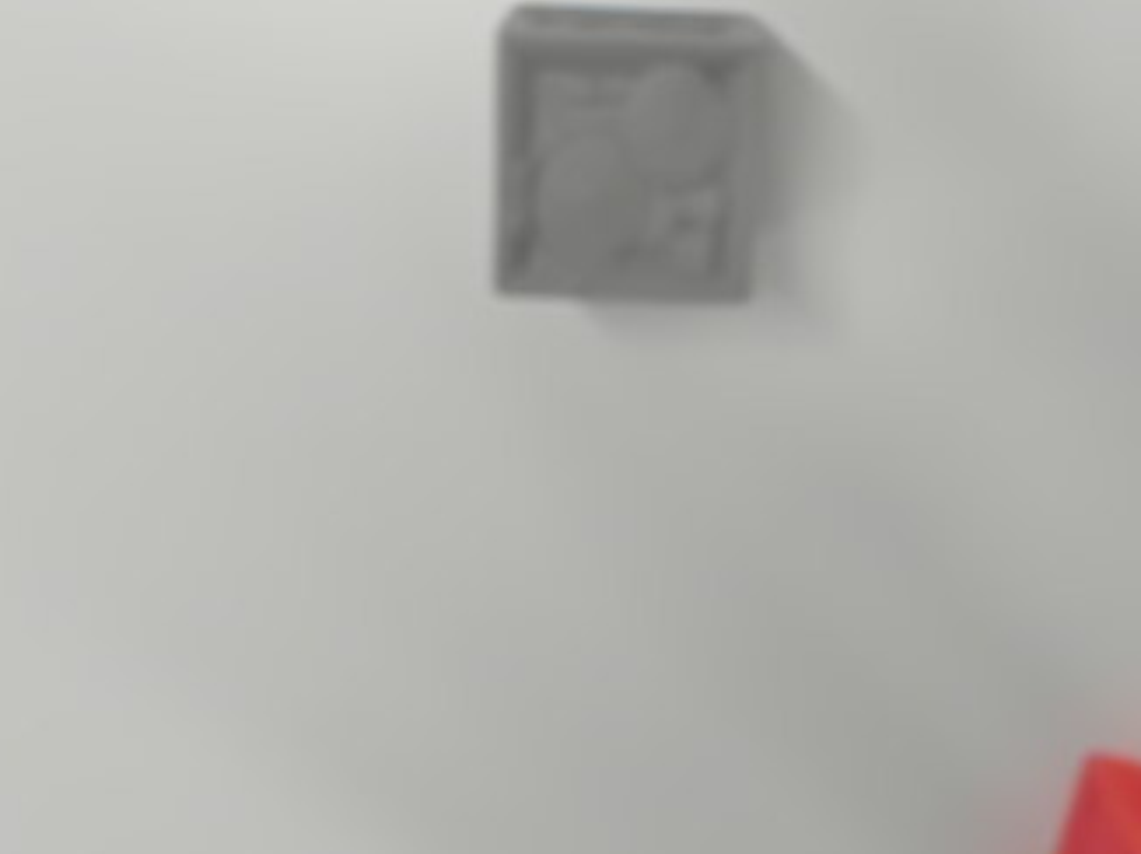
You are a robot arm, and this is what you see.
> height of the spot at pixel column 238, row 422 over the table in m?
0.000 meters
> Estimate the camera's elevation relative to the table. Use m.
0.407 meters
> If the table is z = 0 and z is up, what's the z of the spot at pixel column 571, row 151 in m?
0.050 meters
